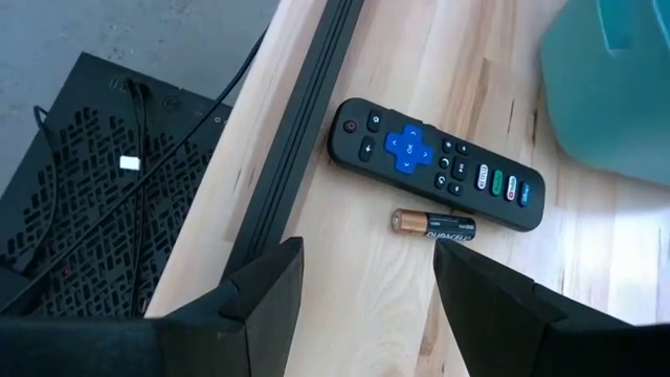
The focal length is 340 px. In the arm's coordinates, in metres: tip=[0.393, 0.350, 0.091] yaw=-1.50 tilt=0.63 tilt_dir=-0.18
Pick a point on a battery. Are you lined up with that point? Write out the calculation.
Battery: pixel (434, 224)
Spot straight below the gripper: (332, 264)
Error right in the picture ≈ 0.057 m
Error up in the picture ≈ 0.021 m
Picture right, in the arm's axes = (cos(yaw), sin(yaw)) = (cos(-1.50), sin(-1.50)) = (0.071, -0.997)
Picture up, in the arm's axes = (-sin(yaw), cos(yaw)) = (0.997, 0.071)
Move = error right · picture right + error up · picture up = 0.057 · (0.071, -0.997) + 0.021 · (0.997, 0.071) = (0.025, -0.055) m
New position = tip + move = (0.393, 0.350) + (0.025, -0.055) = (0.418, 0.295) m
Distance to move = √(0.025² + (-0.055)²) = 0.060 m
Lined up (within 0.02 m)? 0.060 ≥ 0.02, so no
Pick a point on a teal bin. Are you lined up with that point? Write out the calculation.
Teal bin: pixel (618, 95)
Spot straight below the gripper: (332, 264)
Error right in the picture ≈ 0.143 m
Error up in the picture ≈ 0.084 m
Picture right, in the arm's axes = (cos(yaw), sin(yaw)) = (cos(-1.50), sin(-1.50)) = (0.071, -0.997)
Picture up, in the arm's axes = (-sin(yaw), cos(yaw)) = (0.997, 0.071)
Move = error right · picture right + error up · picture up = 0.143 · (0.071, -0.997) + 0.084 · (0.997, 0.071) = (0.094, -0.137) m
New position = tip + move = (0.393, 0.350) + (0.094, -0.137) = (0.487, 0.213) m
Distance to move = √(0.094² + (-0.137)²) = 0.166 m
Lined up (within 0.02 m)? 0.166 ≥ 0.02, so no
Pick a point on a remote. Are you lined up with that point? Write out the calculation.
Remote: pixel (437, 164)
Spot straight below the gripper: (332, 264)
Error right in the picture ≈ 0.056 m
Error up in the picture ≈ 0.053 m
Picture right, in the arm's axes = (cos(yaw), sin(yaw)) = (cos(-1.50), sin(-1.50)) = (0.071, -0.997)
Picture up, in the arm's axes = (-sin(yaw), cos(yaw)) = (0.997, 0.071)
Move = error right · picture right + error up · picture up = 0.056 · (0.071, -0.997) + 0.053 · (0.997, 0.071) = (0.057, -0.052) m
New position = tip + move = (0.393, 0.350) + (0.057, -0.052) = (0.450, 0.298) m
Distance to move = √(0.057² + (-0.052)²) = 0.077 m
Lined up (within 0.02 m)? 0.077 ≥ 0.02, so no
